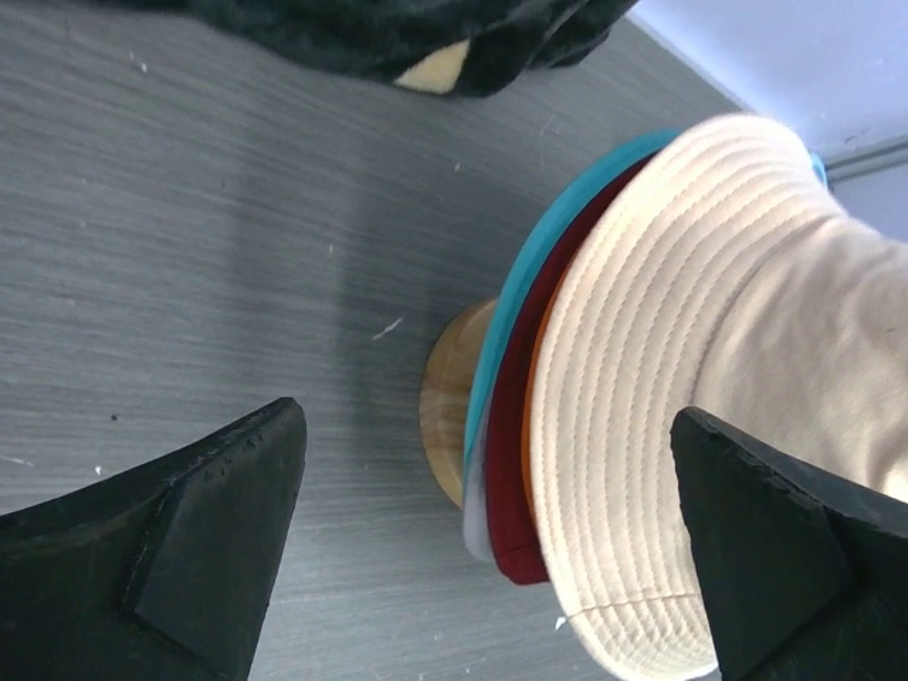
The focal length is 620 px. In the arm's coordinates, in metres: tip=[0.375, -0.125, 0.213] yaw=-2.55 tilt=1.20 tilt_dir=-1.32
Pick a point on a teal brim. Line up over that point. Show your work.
Teal brim: pixel (562, 212)
Going straight down, the gripper lands at: (223, 443)
Error right in the image ≈ 0.075 m
Error up in the image ≈ 0.089 m
Image right, in the arm's axes = (cos(yaw), sin(yaw)) = (cos(-2.55), sin(-2.55)) = (-0.830, -0.558)
Image up, in the arm's axes = (-sin(yaw), cos(yaw)) = (0.558, -0.830)
Move = error right · image right + error up · image up = 0.075 · (-0.830, -0.558) + 0.089 · (0.558, -0.830) = (-0.013, -0.116) m
New position = tip + move = (0.375, -0.125) + (-0.013, -0.116) = (0.362, -0.241) m
Length of the move = √((-0.013)² + (-0.116)²) = 0.117 m
Already lined up (within 0.02 m)? 0.117 ≥ 0.02, so no
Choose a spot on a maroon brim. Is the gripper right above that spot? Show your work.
Maroon brim: pixel (514, 483)
Going straight down, the gripper lands at: (223, 443)
Error right in the image ≈ 0.080 m
Error up in the image ≈ -0.017 m
Image right, in the arm's axes = (cos(yaw), sin(yaw)) = (cos(-2.55), sin(-2.55)) = (-0.830, -0.558)
Image up, in the arm's axes = (-sin(yaw), cos(yaw)) = (0.558, -0.830)
Move = error right · image right + error up · image up = 0.080 · (-0.830, -0.558) + (-0.017) · (0.558, -0.830) = (-0.076, -0.031) m
New position = tip + move = (0.375, -0.125) + (-0.076, -0.031) = (0.299, -0.156) m
Length of the move = √((-0.076)² + (-0.031)²) = 0.082 m
Lined up (within 0.02 m)? 0.082 ≥ 0.02, so no
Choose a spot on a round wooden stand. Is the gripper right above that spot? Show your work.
Round wooden stand: pixel (444, 412)
Going straight down, the gripper lands at: (223, 443)
Error right in the image ≈ 0.116 m
Error up in the image ≈ 0.021 m
Image right, in the arm's axes = (cos(yaw), sin(yaw)) = (cos(-2.55), sin(-2.55)) = (-0.830, -0.558)
Image up, in the arm's axes = (-sin(yaw), cos(yaw)) = (0.558, -0.830)
Move = error right · image right + error up · image up = 0.116 · (-0.830, -0.558) + 0.021 · (0.558, -0.830) = (-0.085, -0.082) m
New position = tip + move = (0.375, -0.125) + (-0.085, -0.082) = (0.290, -0.207) m
Length of the move = √((-0.085)² + (-0.082)²) = 0.118 m
Lined up (within 0.02 m)? 0.118 ≥ 0.02, so no
